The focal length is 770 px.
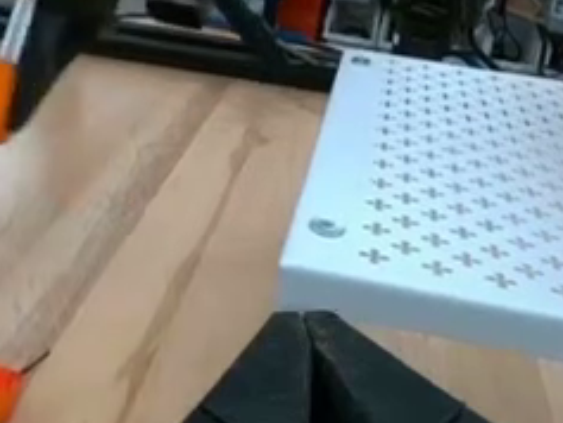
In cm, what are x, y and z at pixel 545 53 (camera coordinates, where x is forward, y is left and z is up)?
(249.9, -82.9, 50.0)

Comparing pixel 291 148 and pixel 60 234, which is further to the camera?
pixel 291 148

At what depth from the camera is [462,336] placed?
0.189m

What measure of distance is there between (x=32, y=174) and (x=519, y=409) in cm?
34.0

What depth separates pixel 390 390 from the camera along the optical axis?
0.260 ft

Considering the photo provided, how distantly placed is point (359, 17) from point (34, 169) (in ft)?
8.008

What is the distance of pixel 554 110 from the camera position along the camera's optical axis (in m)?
0.336

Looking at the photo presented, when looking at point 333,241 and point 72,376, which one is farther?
point 72,376

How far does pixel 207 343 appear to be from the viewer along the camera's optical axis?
38.0 centimetres

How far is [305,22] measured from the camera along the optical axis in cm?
304.3

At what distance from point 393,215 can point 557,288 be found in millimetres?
48

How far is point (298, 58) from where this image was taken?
773mm

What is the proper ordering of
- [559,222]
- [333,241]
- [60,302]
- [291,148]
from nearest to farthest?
[333,241] → [559,222] → [60,302] → [291,148]

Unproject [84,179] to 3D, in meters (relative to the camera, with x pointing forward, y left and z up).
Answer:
(0.521, 0.136, 0.022)

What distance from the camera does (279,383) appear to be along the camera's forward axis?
0.081 m

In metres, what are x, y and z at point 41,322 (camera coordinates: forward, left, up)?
(0.374, 0.119, -0.055)

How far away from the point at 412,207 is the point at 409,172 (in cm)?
2.7

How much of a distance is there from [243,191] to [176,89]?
216 millimetres

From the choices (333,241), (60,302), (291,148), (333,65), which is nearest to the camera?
(333,241)

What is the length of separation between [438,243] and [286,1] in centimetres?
297.0

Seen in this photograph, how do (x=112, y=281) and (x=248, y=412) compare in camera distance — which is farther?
(x=112, y=281)

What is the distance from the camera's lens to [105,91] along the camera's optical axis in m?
0.693

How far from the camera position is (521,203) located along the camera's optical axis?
24.3 centimetres
